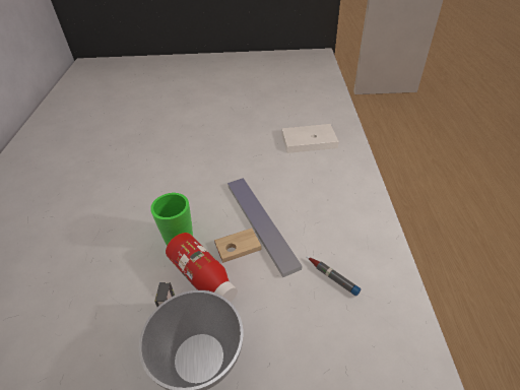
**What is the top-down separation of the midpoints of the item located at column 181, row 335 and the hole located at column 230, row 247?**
6.4 in

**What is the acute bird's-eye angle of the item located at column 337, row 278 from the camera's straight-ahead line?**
44 deg

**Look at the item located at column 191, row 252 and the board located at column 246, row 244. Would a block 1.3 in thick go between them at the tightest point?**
No

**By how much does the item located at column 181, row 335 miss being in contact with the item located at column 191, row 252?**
0.6 in

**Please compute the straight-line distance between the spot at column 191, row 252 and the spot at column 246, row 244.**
3.6 in

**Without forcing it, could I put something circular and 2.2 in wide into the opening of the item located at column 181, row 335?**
Yes

